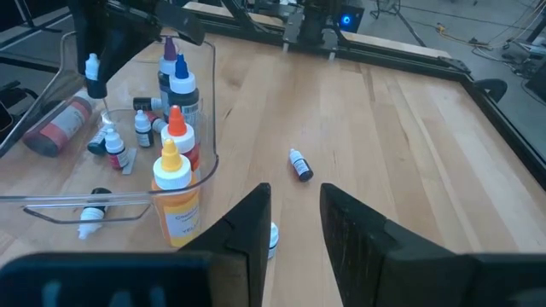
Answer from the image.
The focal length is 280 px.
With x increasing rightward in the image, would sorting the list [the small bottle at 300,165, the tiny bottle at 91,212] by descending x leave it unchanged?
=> yes
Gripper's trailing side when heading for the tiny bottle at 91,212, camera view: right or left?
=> right
